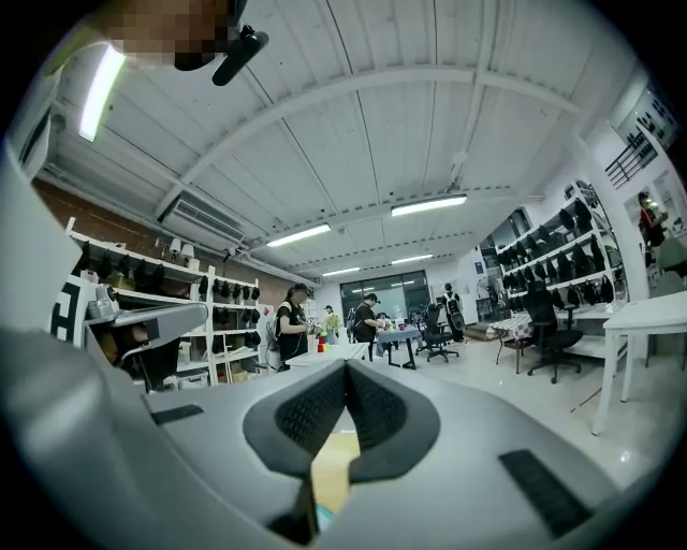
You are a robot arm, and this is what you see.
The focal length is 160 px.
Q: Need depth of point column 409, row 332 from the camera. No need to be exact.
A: Its depth is about 259 centimeters.
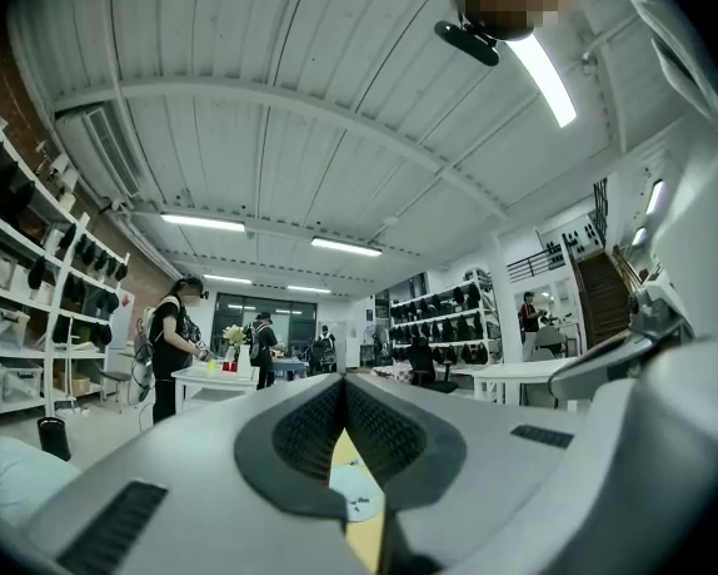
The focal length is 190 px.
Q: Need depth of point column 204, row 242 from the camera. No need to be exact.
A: Its depth is about 308 centimeters.
